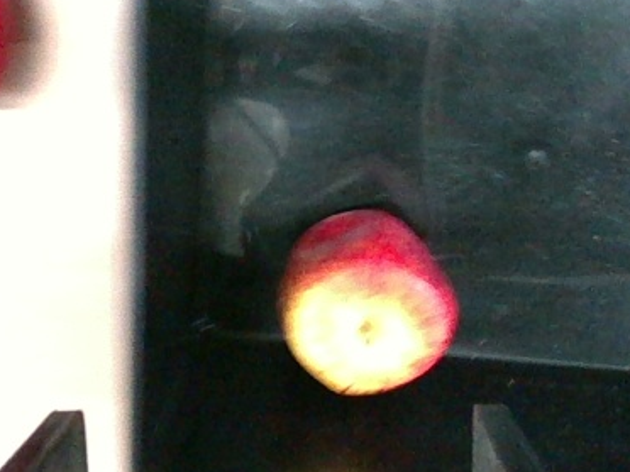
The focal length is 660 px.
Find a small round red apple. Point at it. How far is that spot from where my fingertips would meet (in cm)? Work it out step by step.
Where the fingertips would meet: at (284, 422), depth ≈ 16.4 cm
Small round red apple: at (366, 301), depth ≈ 24.9 cm
Ahead = object depth - fingertip depth = 24.9 - 16.4 = 8.5 cm
Right of the fingertips ≈ 2.6 cm
Down from the fingertips ≈ -1.4 cm
Total distance = sqrt(ahead^2 + right^2 + down^2) = sqrt(8.5^2 + 2.6^2 + (-1.4)^2) = 9.0 cm
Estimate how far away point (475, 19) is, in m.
0.278
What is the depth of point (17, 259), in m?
0.321
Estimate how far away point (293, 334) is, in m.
0.255
